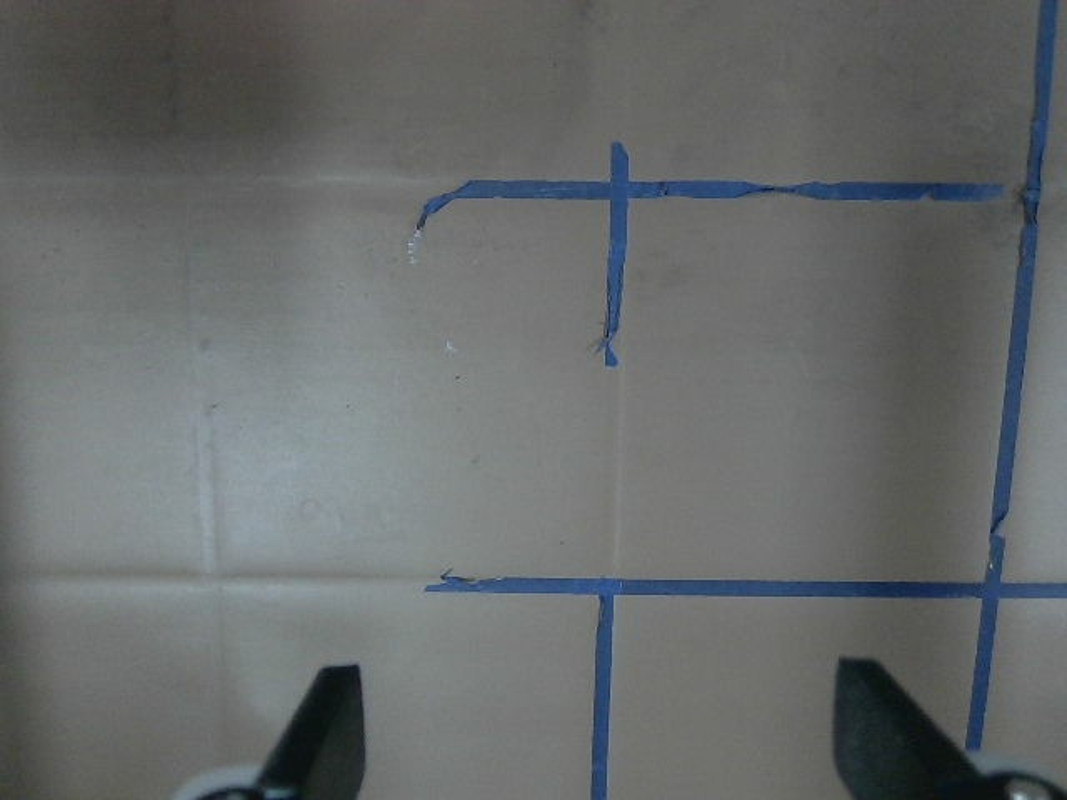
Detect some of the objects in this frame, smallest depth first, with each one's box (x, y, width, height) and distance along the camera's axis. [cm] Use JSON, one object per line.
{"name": "blue tape strip", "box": [599, 143, 31, 224], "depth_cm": 44.3}
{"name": "blue tape strip", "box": [417, 180, 587, 48], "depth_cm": 44.4}
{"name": "blue tape strip", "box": [1000, 582, 67, 18], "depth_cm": 48.0}
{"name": "blue tape strip", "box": [590, 593, 24, 207], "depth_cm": 48.7}

